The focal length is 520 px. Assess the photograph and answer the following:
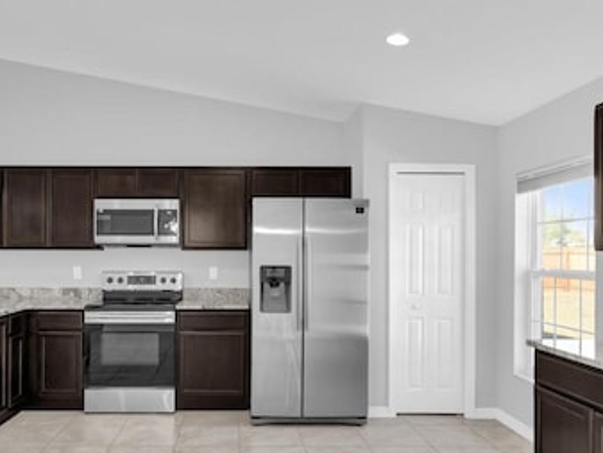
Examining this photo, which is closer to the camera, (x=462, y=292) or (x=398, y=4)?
(x=398, y=4)

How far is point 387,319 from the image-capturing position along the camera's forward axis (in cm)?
453

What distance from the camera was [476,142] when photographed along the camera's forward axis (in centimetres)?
475

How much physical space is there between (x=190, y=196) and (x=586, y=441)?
3635 mm

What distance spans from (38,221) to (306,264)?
2638 mm

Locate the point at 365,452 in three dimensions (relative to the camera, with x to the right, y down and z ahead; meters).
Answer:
(0.45, 1.61, 3.69)

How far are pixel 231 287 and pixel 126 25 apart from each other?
2556 millimetres

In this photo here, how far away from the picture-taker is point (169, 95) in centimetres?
523

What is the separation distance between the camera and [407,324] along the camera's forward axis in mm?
4618

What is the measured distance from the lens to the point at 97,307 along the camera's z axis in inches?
175

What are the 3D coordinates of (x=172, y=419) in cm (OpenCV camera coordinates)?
(-110, 165, 425)

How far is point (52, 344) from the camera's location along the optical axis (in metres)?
4.42

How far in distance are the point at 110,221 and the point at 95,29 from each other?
1677 millimetres

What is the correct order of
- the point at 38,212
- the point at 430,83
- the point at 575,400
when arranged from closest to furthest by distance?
the point at 575,400
the point at 430,83
the point at 38,212

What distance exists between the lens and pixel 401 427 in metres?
4.27

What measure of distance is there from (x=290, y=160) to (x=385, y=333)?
1944 mm

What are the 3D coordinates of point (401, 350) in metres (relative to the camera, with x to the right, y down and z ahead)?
(0.85, 1.08, 4.60)

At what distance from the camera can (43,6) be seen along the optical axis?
3.70 metres

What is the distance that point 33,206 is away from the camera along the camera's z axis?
4.78 meters

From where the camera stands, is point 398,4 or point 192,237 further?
point 192,237

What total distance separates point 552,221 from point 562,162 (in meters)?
0.52

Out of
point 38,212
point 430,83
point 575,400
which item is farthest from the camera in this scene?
point 38,212

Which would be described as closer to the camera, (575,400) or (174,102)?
(575,400)
